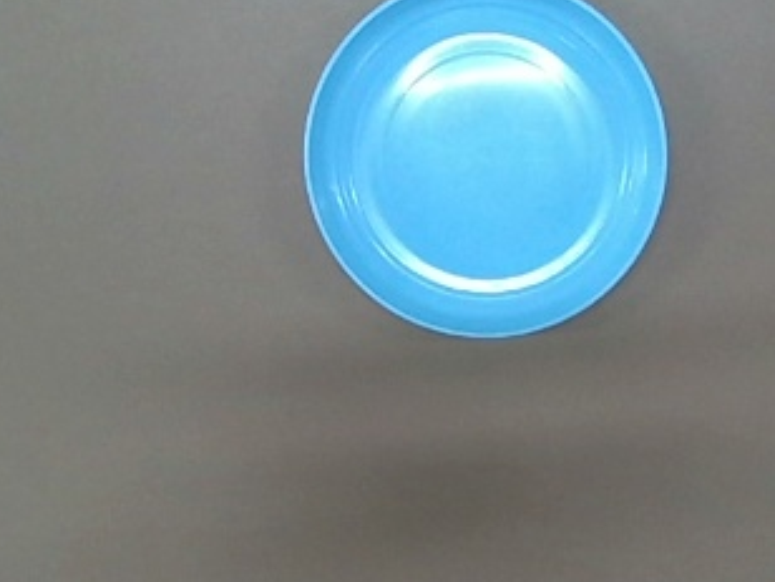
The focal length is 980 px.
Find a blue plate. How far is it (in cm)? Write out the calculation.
Position in the image: (486, 152)
Edge pixels: (303, 156), (668, 156)
Size in the image = 668 - 303 = 365 px
Physical size ≈ 19.8 cm
Depth = focal length × physical size / size in the image = 980 × 19.8 / 365 = 53.2 cm
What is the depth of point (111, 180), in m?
0.558
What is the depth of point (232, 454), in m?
0.582
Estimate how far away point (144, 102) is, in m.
0.551
